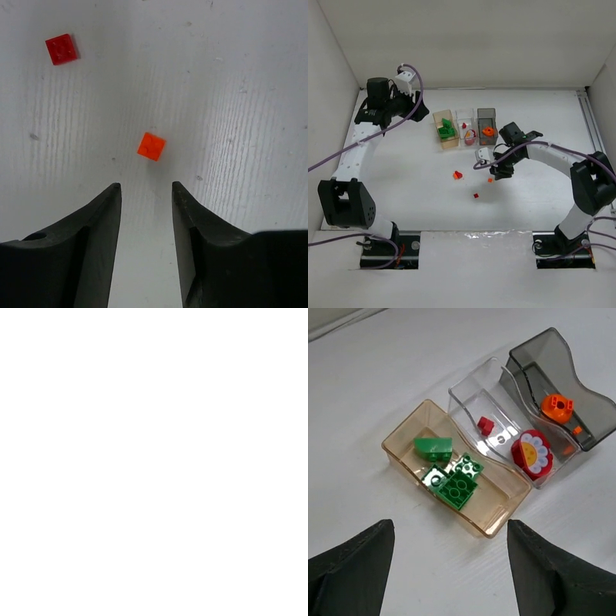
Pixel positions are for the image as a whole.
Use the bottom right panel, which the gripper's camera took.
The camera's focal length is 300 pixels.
How deep is the red brick at pixel (485, 424) relative to the fingertips, in the gripper's pointing direction? Use a full sentence.
Answer:
In the pointing direction, the distance still to close between the jaws and the red brick at pixel (485, 424) is 24.7 cm.
Does the red brick at pixel (485, 424) lie on the left-hand or right-hand side of the gripper? Use a full sentence.
Answer:
In the photo, the red brick at pixel (485, 424) is found to the right of the gripper.
